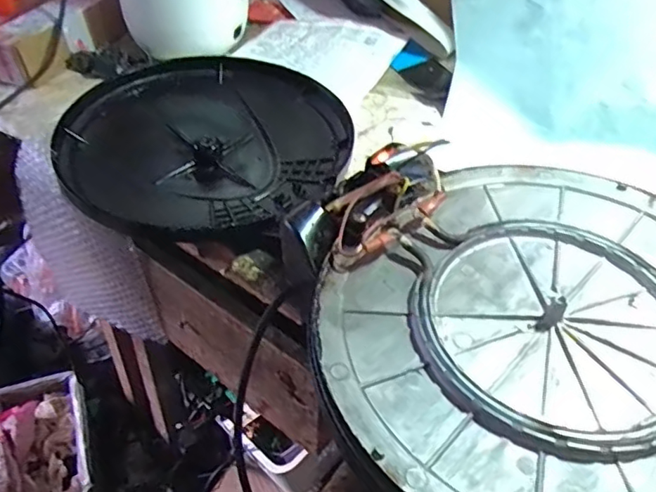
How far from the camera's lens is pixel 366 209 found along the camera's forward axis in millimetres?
413

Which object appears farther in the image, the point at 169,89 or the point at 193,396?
the point at 193,396

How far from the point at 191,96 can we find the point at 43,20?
0.182 metres

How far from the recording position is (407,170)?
42.5 cm

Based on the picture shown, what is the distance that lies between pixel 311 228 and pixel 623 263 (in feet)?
0.650

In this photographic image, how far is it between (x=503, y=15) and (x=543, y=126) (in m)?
0.117

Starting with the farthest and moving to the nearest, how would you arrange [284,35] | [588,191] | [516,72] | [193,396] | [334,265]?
[193,396] → [284,35] → [516,72] → [588,191] → [334,265]

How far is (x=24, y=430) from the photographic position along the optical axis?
97.9 centimetres

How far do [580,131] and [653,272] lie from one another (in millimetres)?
237

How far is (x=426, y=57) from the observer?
71.6cm

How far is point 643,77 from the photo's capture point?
0.537m

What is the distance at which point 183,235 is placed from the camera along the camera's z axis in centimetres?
44.9

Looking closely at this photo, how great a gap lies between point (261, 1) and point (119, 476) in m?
0.861

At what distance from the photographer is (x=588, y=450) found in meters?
0.299

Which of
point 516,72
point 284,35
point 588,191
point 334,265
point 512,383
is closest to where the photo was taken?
point 512,383

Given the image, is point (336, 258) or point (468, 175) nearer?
point (336, 258)

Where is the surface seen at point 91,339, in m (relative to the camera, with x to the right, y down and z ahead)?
(-0.486, 0.193, 1.133)

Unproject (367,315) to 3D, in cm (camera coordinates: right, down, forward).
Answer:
(2.4, 4.3, 35.7)

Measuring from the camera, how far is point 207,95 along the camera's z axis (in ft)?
2.048

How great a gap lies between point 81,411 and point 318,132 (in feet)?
2.418

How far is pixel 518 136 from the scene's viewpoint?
1.965 feet

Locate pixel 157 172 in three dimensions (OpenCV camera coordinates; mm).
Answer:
(-165, -71, 531)
